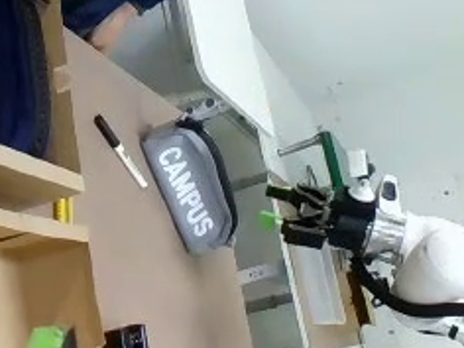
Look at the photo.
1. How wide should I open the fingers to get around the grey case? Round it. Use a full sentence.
The span of the grey case from edge to edge is 10 cm.
